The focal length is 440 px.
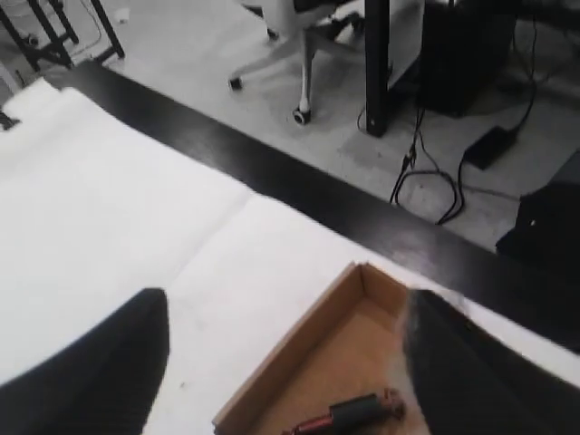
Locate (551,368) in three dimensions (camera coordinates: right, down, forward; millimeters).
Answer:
(187, 122, 322)

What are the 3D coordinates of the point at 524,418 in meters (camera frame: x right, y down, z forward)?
(0.035, 0.033, 0.067)

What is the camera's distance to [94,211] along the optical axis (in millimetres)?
484

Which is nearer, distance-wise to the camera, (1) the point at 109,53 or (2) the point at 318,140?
(2) the point at 318,140

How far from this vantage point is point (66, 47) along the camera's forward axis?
2.24 m

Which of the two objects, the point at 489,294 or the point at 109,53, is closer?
the point at 489,294

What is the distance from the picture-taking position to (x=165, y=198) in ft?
1.58

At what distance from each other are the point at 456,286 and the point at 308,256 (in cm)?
12.8

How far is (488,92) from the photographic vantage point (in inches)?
61.57

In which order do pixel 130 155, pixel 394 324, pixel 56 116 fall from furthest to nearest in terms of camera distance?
1. pixel 56 116
2. pixel 130 155
3. pixel 394 324

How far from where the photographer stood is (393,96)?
61.70 inches

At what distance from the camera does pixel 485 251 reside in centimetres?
39.1

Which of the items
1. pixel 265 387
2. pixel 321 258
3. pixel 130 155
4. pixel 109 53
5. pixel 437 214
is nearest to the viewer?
pixel 265 387

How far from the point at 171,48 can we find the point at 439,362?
2.25 meters

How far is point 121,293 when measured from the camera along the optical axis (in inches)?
16.27

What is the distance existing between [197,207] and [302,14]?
1.05 metres

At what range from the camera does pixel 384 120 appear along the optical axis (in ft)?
4.91

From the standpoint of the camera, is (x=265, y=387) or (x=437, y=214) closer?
(x=265, y=387)

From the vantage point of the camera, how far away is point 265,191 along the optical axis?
1.543ft

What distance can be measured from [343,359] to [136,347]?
0.28 meters

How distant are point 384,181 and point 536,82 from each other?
67.0 centimetres

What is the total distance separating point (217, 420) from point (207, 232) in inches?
7.45

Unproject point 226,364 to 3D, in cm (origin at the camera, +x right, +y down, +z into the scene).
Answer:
(-5.2, 13.3, 35.7)
